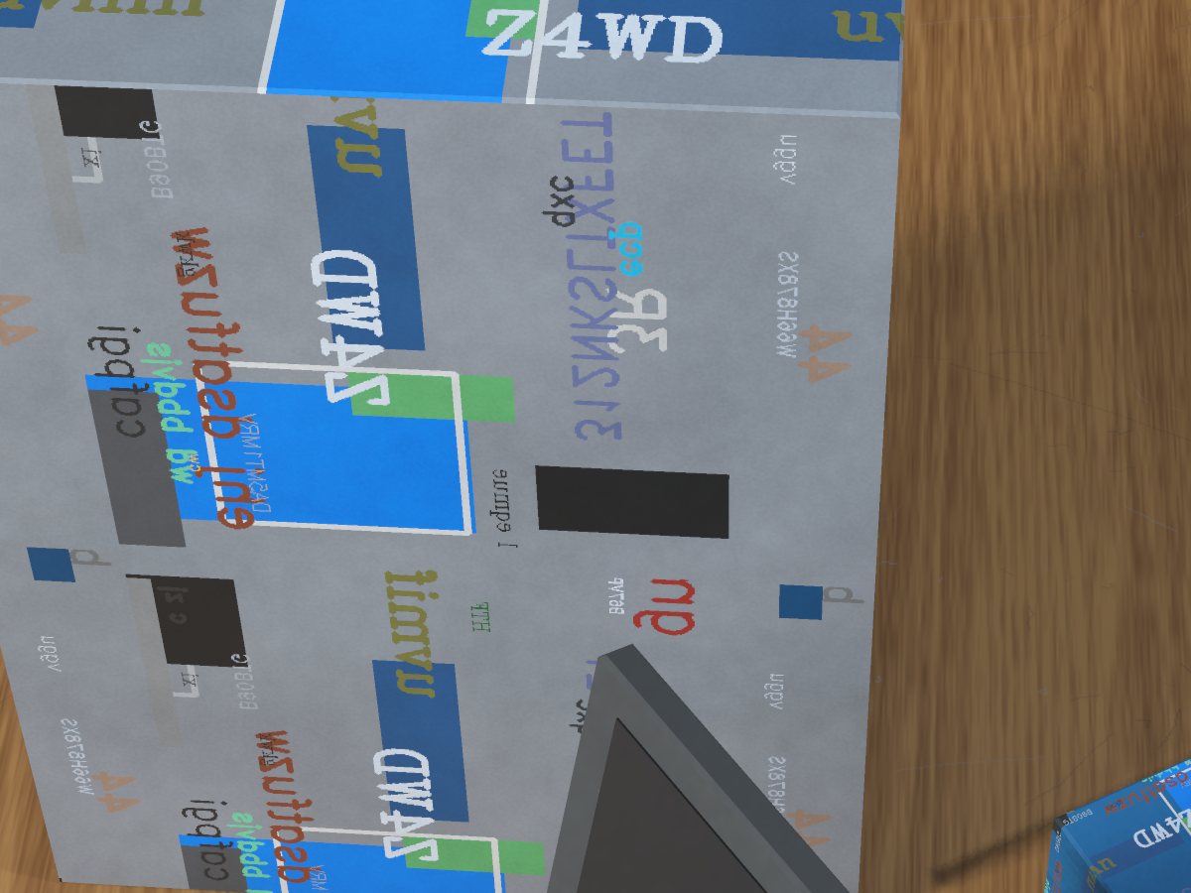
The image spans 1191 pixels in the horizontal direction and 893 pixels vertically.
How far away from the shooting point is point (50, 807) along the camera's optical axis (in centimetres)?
82.5

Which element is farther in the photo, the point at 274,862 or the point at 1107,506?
the point at 1107,506

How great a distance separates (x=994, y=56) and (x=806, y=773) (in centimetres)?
32.3

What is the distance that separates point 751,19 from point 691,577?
0.460ft

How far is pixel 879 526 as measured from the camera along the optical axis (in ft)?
3.01

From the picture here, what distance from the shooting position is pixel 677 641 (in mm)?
756

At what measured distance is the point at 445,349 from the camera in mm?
692

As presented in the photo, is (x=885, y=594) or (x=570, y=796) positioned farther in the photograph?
(x=885, y=594)

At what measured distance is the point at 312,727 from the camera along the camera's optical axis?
792mm

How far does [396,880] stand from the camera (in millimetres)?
836

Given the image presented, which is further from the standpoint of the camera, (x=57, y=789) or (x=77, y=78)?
(x=57, y=789)

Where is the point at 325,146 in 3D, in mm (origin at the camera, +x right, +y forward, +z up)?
(-51, 652, 57)

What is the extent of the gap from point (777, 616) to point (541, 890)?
0.407 feet

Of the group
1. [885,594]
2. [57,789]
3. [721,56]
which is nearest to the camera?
[721,56]

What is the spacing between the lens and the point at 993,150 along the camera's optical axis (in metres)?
1.01

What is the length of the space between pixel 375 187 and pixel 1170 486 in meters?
0.34

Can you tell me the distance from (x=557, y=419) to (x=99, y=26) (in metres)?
0.12

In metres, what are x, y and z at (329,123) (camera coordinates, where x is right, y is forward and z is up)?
(-0.050, 0.647, 0.060)

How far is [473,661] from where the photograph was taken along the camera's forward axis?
2.520ft

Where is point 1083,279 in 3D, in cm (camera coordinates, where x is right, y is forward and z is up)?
(13.8, 97.7, 4.7)

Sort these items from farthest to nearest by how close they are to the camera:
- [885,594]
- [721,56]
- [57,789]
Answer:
[885,594] → [57,789] → [721,56]

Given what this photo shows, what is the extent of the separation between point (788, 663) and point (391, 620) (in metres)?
0.09

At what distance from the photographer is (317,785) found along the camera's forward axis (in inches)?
31.86
